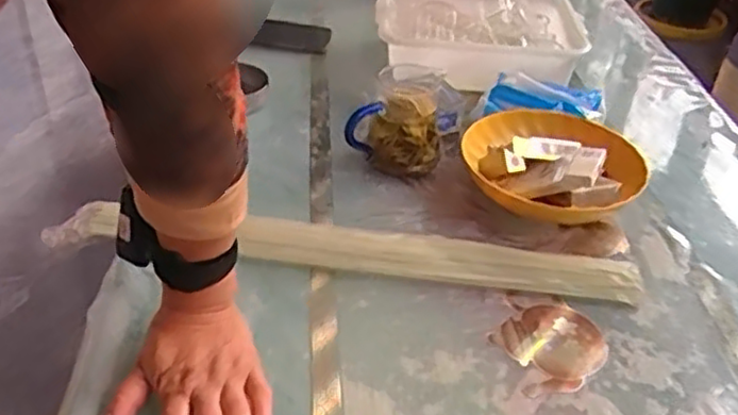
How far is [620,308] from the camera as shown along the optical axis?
2.224 ft

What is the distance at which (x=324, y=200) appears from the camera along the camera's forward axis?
79.5 cm

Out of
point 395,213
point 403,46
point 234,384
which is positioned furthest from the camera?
point 403,46

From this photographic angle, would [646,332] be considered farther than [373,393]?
Yes

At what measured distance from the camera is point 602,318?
67.2 centimetres

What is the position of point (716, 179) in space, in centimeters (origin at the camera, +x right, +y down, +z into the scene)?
(43.1, -3.5, 91.5)

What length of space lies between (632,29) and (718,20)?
1.319 metres

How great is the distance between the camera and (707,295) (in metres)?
0.700

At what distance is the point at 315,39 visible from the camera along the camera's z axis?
1112 mm

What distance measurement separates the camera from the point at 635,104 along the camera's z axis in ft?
3.808

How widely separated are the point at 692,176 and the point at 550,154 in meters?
0.266

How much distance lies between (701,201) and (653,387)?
393 millimetres

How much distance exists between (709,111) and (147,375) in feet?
2.705

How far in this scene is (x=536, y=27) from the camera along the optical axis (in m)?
1.081

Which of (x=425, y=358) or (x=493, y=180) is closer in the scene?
(x=425, y=358)

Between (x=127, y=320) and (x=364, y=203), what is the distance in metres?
0.281

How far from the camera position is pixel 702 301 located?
0.693 metres

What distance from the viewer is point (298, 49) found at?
3.593 feet

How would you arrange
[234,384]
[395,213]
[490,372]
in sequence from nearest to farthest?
[234,384]
[490,372]
[395,213]

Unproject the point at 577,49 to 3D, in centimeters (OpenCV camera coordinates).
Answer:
(28.1, -21.2, 98.9)

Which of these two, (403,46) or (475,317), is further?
(403,46)

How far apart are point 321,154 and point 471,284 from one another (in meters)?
0.277

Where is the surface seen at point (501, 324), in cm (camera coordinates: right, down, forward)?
(11.8, 10.4, 65.7)
